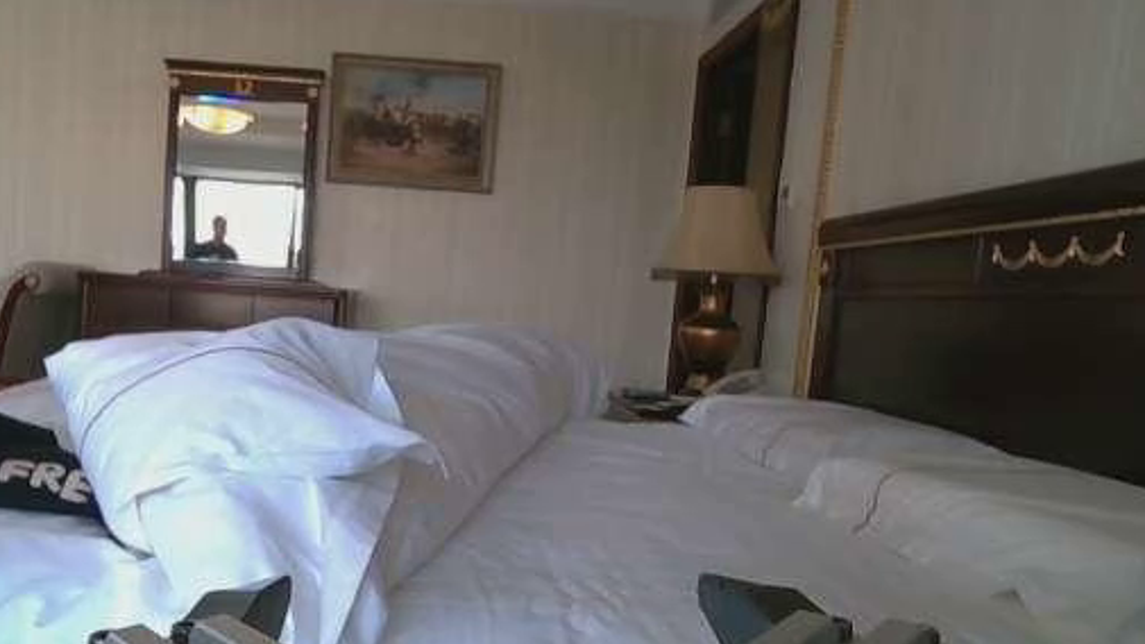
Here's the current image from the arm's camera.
Prompt: Can you estimate how wide the gilt-framed painting actually is? Roughly is fine.
Response: 0.8 meters.

